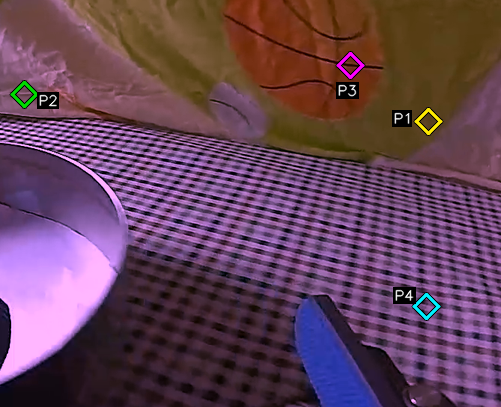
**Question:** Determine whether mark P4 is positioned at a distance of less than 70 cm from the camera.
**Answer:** Yes

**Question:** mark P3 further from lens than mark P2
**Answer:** No

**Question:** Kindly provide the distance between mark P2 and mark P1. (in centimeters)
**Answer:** About 46.1 cm

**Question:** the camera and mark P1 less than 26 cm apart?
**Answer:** No

